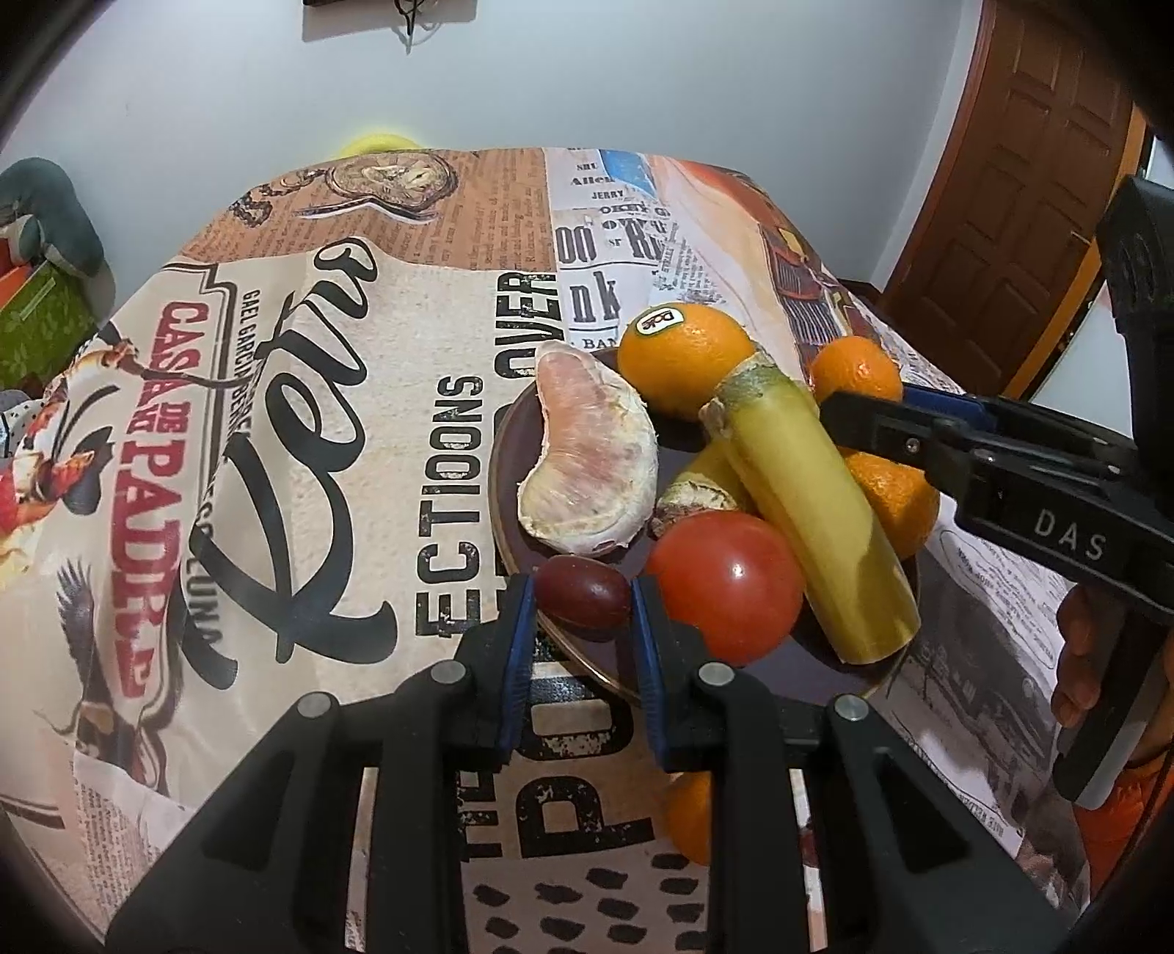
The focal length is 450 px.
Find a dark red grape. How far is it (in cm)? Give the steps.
Pixel: (580, 588)
Edges: (575, 625), (589, 559)
Span in the image = sqrt((589 - 575)^2 + (625 - 559)^2) = 67 px
Real span: about 1.9 cm
Distance from the camera = focal length * real span / span in the image = 450 * 1.9 / 67 = 12.8 cm
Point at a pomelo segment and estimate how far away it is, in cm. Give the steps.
Pixel: (587, 459)
Edges: (541, 445), (658, 460)
Span in the image = sqrt((658 - 541)^2 + (460 - 445)^2) = 118 px
Real span: about 4.3 cm
Distance from the camera = focal length * real span / span in the image = 450 * 4.3 / 118 = 16.4 cm
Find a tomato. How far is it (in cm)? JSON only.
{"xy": [726, 583], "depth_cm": 11.5}
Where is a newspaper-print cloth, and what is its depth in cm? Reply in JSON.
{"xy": [329, 441], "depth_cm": 18.1}
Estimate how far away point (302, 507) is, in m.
0.156
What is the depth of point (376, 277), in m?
0.249
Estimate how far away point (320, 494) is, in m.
0.162
